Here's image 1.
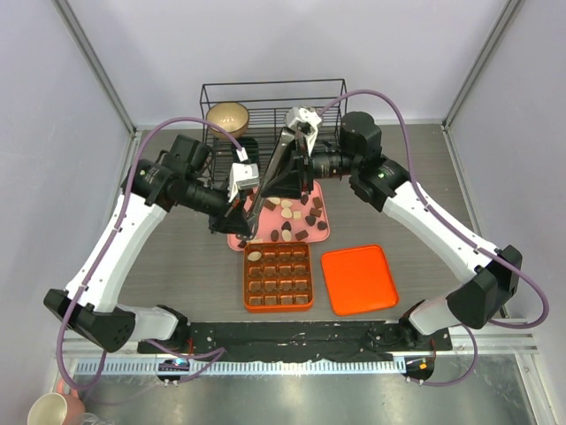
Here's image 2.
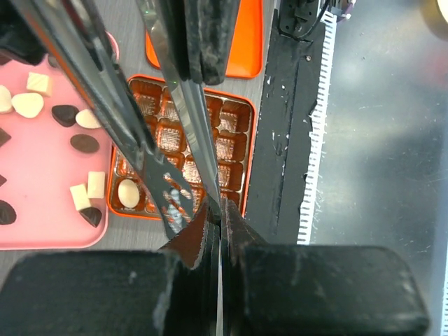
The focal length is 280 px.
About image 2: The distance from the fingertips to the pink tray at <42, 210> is 32.3 centimeters.
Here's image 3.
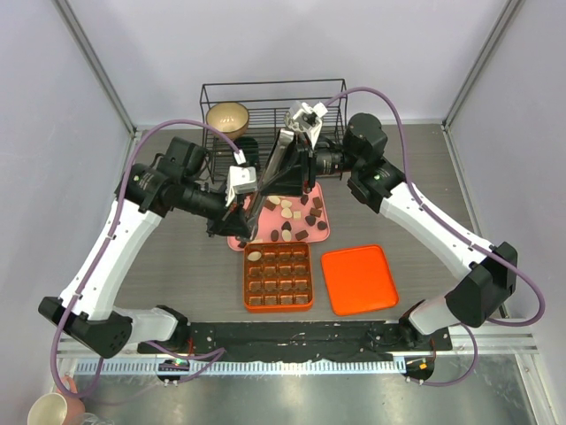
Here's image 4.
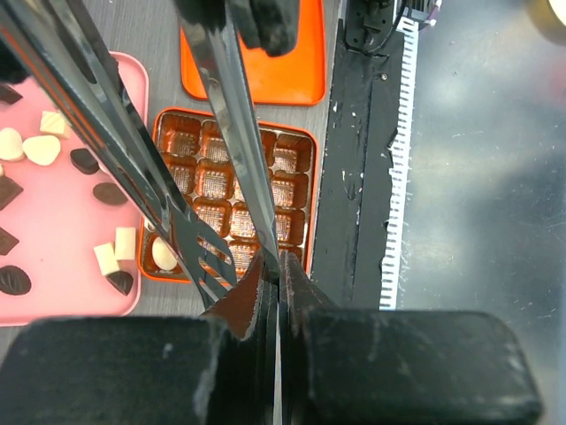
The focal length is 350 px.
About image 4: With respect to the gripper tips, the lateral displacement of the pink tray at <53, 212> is 25.0 centimeters left.
